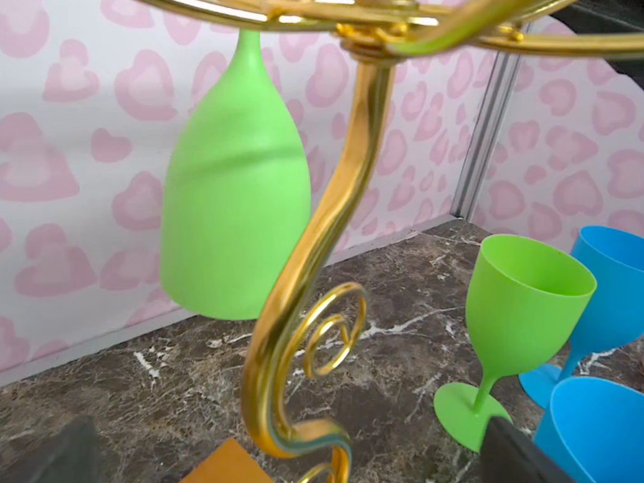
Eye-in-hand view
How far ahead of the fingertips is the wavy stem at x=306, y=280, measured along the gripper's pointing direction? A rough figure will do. 0.03 m
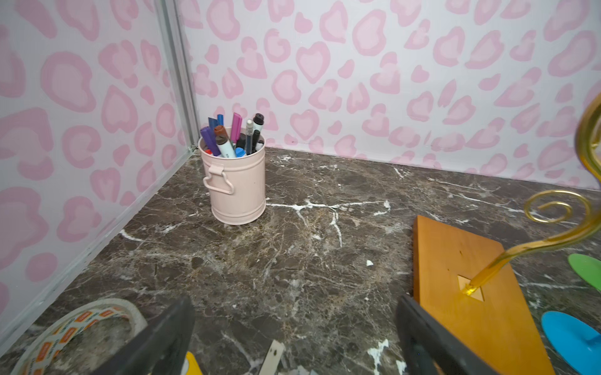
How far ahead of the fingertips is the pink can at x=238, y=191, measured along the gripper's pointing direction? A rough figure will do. 0.20 m
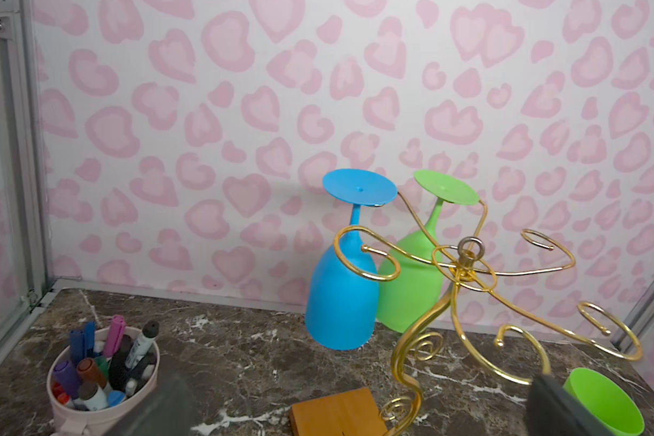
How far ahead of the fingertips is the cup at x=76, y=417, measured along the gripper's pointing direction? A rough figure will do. 0.14 m
